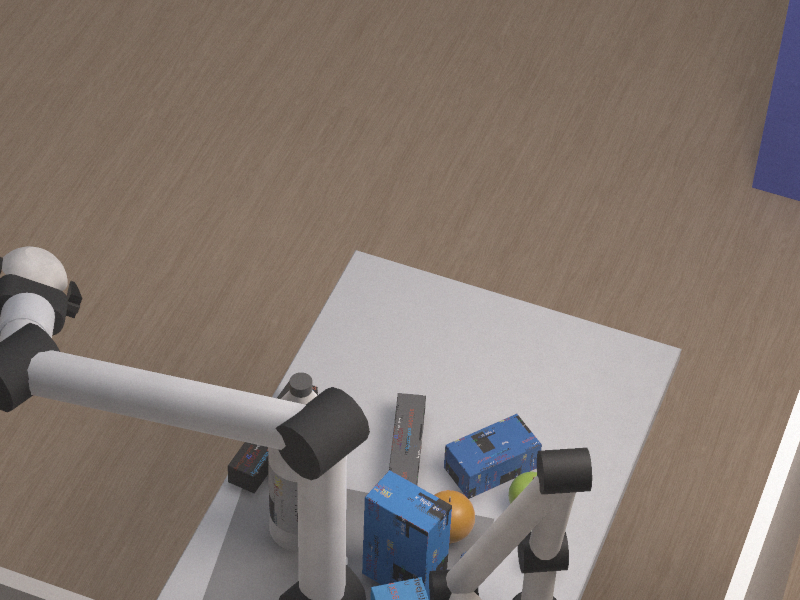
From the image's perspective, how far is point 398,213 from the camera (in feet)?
14.835

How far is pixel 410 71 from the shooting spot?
4.811 meters

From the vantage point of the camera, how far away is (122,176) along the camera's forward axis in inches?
179.84

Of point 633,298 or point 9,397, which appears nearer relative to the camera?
point 9,397

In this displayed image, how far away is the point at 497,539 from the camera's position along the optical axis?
9.464ft

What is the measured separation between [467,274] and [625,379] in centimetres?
103.3

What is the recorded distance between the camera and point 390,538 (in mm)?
3057

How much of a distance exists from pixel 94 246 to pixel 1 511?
655 mm

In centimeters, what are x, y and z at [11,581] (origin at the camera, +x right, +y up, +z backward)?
(-42.2, -30.6, -249.0)

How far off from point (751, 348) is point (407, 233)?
2.313 ft

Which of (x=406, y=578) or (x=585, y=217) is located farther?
(x=585, y=217)

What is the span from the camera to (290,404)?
2751mm

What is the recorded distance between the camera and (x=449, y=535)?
307.5cm

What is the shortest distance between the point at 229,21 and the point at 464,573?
2.212 m

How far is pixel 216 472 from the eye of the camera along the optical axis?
4064 mm

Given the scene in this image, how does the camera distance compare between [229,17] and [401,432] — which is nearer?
[401,432]

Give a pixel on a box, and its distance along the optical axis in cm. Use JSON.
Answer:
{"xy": [491, 456], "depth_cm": 323.9}

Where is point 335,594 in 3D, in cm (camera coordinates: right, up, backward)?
(-8.3, -37.9, -294.9)
